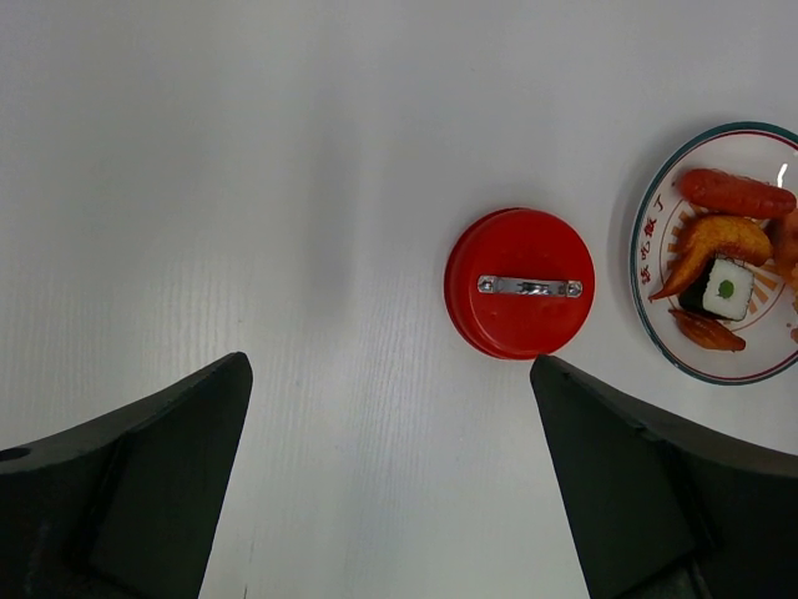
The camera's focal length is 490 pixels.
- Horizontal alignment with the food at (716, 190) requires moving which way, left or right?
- right
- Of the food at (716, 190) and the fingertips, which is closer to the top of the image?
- the food at (716, 190)
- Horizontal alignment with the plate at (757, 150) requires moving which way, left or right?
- right
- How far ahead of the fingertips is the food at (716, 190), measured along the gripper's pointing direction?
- about 20.4 cm
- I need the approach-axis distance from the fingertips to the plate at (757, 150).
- about 24.7 cm
